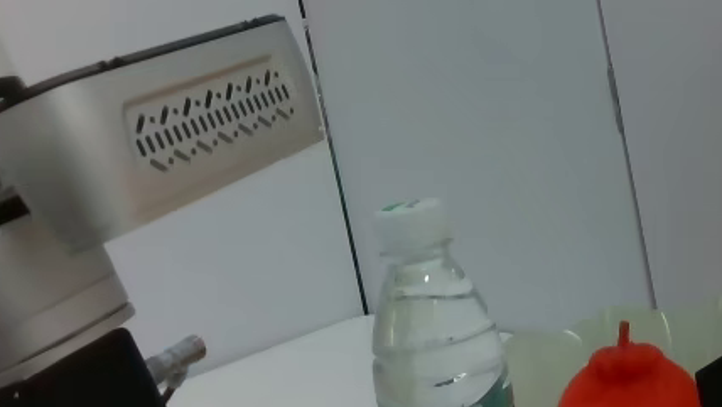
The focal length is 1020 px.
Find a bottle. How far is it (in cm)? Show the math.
Location: (444, 392)
Opposite edges: (374, 386), (503, 361)
Size in the image = √((503 − 374)² + (386 − 361)²) = 131 px
Actual size ≈ 5.7 cm
Depth = focal length × actual size / size in the image = 1020 × 5.7 / 131 = 44.4 cm
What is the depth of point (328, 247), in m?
1.020
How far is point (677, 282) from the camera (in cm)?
70.1
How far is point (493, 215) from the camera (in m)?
0.846
